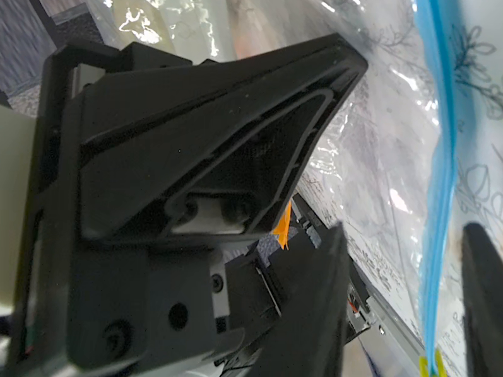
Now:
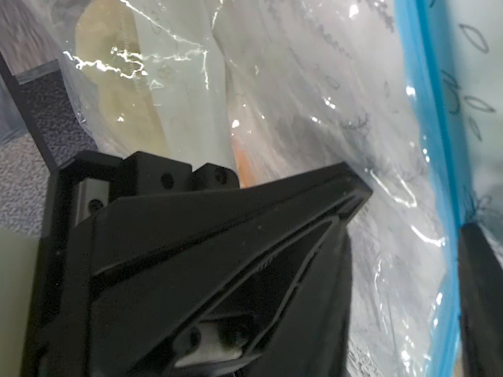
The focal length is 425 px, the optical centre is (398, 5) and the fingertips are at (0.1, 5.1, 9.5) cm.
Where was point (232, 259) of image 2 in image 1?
[220, 126]
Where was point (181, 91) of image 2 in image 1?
out of view
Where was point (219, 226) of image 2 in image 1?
[205, 96]
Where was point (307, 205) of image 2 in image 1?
[295, 74]
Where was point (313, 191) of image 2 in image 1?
[302, 61]
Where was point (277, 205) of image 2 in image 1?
[265, 74]
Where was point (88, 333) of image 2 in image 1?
[79, 195]
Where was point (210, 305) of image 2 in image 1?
[200, 171]
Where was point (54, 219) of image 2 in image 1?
[50, 101]
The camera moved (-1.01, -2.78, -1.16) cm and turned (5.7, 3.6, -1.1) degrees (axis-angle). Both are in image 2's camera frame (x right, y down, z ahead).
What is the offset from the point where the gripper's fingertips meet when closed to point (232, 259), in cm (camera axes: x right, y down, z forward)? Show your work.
In image 1: (220, 126)
Lens distortion: small, but non-square pixels can throw off triangulation
Depth ≈ 12.1 cm
Right of the camera ≈ -4.7 cm
Down from the camera ≈ 6.8 cm
From the fingertips = (right, down, depth) - fingertips = (-4.7, 6.8, 12.1) - (0.1, 5.1, 9.5) = (-4.8, 1.7, 2.6) cm
Between the fingers? no
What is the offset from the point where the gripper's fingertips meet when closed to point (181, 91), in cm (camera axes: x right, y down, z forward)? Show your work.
In image 1: out of view, so can't triangulate
Depth ≈ 22.2 cm
Right of the camera ≈ -11.4 cm
Down from the camera ≈ 4.2 cm
From the fingertips = (right, down, depth) - fingertips = (-11.4, 4.2, 22.2) - (0.1, 5.1, 9.5) = (-11.5, -0.9, 12.7) cm
Between the fingers? no
